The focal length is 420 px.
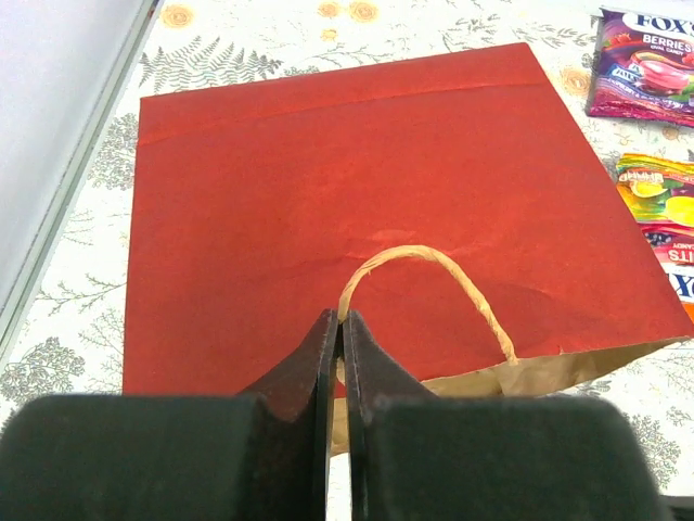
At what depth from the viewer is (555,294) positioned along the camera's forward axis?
0.236m

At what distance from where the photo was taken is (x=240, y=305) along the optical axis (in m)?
0.232

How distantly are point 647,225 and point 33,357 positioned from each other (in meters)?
0.576

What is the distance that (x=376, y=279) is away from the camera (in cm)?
22.0

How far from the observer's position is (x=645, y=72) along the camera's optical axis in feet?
1.495

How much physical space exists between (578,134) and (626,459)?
1.058ft

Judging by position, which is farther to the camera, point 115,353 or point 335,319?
point 115,353

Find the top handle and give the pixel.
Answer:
(418, 252)

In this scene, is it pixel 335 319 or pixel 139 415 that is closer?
pixel 139 415

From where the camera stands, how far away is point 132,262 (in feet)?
0.809

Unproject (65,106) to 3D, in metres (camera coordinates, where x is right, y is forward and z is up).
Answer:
(-0.300, 0.439, 0.168)

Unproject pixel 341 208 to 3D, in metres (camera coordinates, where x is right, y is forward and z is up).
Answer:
(-0.005, 0.263, 0.036)

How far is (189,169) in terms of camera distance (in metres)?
0.283

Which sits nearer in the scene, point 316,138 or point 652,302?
point 652,302

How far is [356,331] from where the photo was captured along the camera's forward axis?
4.66 inches

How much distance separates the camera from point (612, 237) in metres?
0.259

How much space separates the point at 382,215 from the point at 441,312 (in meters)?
0.076

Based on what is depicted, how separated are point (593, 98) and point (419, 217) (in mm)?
343
